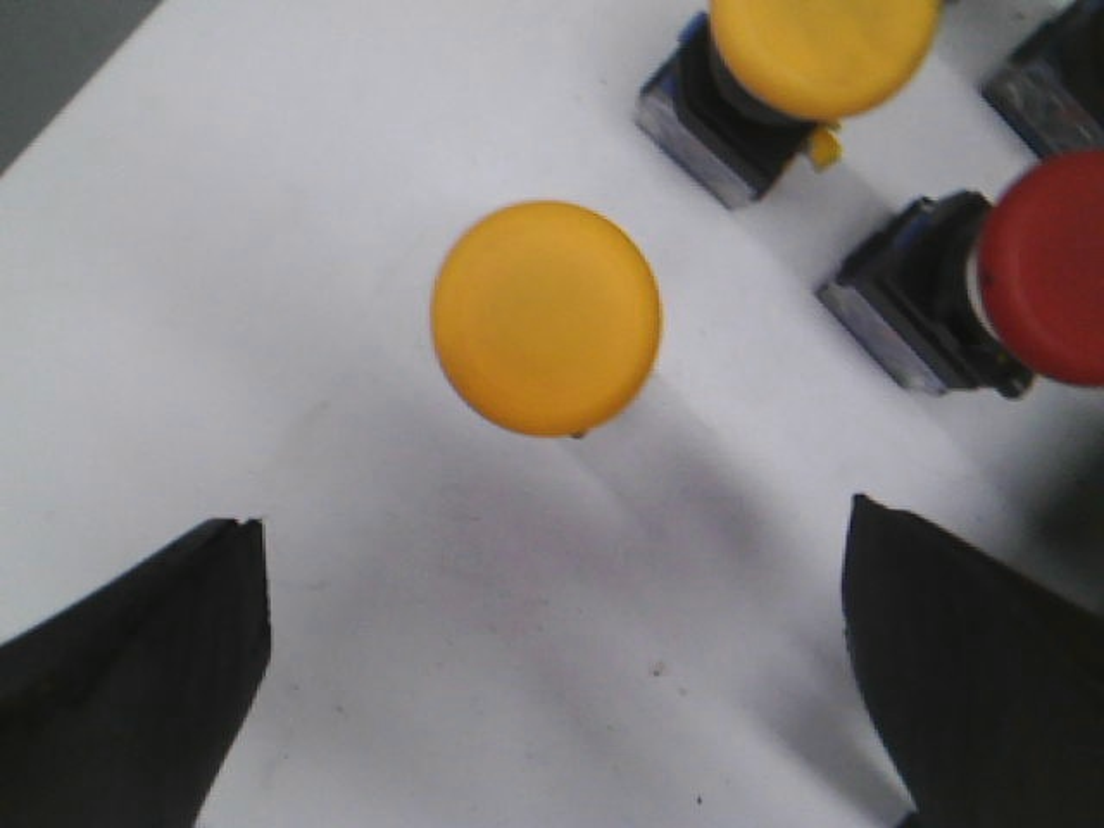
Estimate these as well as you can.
Query: which way does the yellow button at <545, 297> need to move to get to the red button at <1041, 254>? left or right?
Result: right
Query: Is the yellow button at <545, 297> over 22 millimeters wide? Reply YES or NO.
Result: YES
